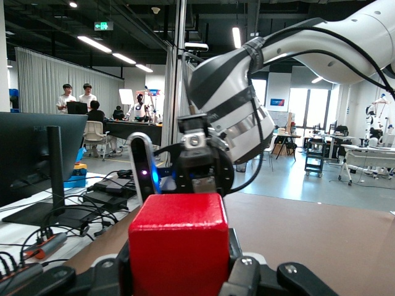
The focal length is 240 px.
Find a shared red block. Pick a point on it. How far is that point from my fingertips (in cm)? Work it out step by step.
Where the fingertips would meet: pixel (184, 240), depth ≈ 16.4 cm
Shared red block: pixel (177, 250), depth ≈ 11.1 cm
Forward = object depth - fingertip depth = 11.1 - 16.4 = -5.3 cm
Right of the fingertips ≈ 0.0 cm
Down from the fingertips ≈ -1.6 cm
Distance = sqrt(forward^2 + right^2 + down^2) = sqrt((-5.3)^2 + 0.0^2 + (-1.6)^2) = 5.5 cm
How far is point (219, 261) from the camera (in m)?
0.111
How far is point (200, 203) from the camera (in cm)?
13.8
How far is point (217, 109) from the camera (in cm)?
37.8
